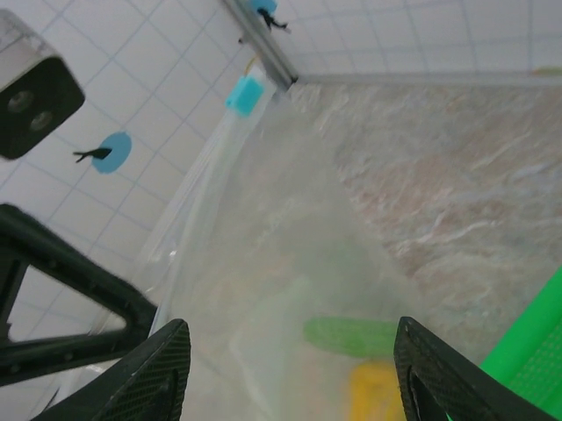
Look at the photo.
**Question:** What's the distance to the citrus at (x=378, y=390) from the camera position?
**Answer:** About 35.5 cm from the camera.

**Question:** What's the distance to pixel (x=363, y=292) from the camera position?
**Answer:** About 43.3 cm from the camera.

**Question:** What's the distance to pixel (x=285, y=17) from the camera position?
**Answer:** About 65.4 cm from the camera.

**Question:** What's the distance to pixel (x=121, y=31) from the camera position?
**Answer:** About 57.0 cm from the camera.

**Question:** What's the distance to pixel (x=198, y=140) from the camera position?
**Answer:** About 71.7 cm from the camera.

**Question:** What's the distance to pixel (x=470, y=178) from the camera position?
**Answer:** About 41.9 cm from the camera.

